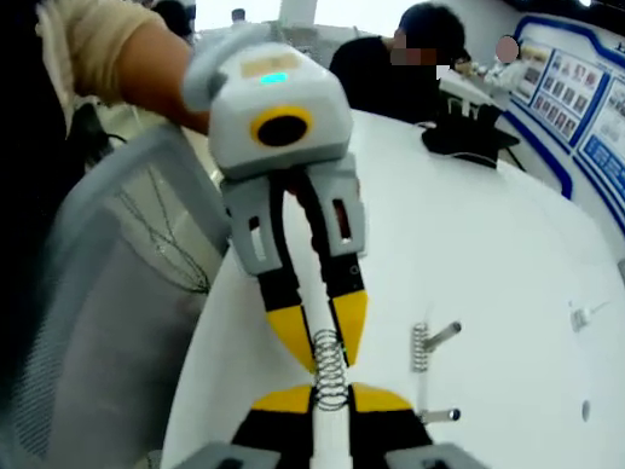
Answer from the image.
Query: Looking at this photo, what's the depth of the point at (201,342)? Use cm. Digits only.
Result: 22.0
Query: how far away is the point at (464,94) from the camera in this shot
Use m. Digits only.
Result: 1.479
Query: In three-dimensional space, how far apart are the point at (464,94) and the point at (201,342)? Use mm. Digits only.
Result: 2143
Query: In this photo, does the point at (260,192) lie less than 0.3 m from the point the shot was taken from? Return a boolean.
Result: true
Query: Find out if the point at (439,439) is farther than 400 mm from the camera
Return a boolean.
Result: false
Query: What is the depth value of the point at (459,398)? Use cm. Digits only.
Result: 19.3
